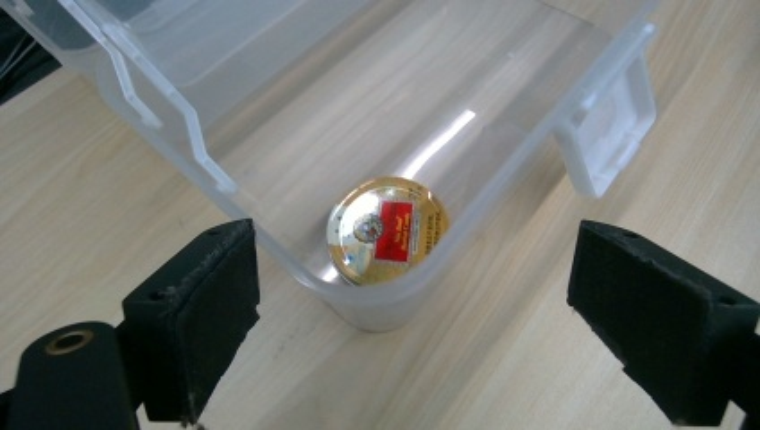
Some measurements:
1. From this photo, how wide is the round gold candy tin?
6.8 centimetres
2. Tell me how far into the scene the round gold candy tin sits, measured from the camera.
22.2 centimetres
